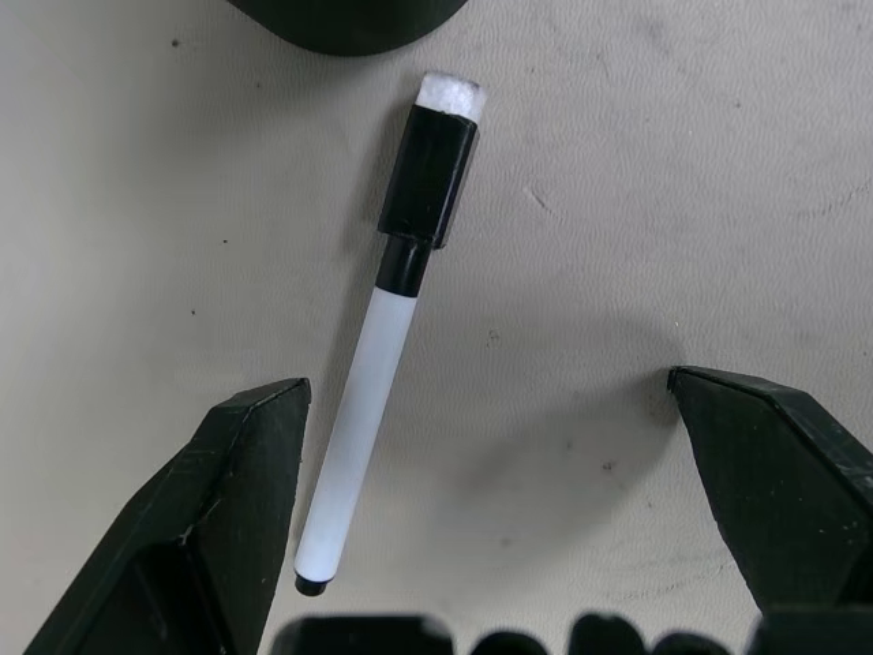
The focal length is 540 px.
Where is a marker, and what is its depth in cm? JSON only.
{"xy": [438, 142], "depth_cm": 9.4}
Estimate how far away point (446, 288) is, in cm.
10.6
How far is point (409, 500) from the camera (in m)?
0.12
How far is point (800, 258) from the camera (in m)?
0.10
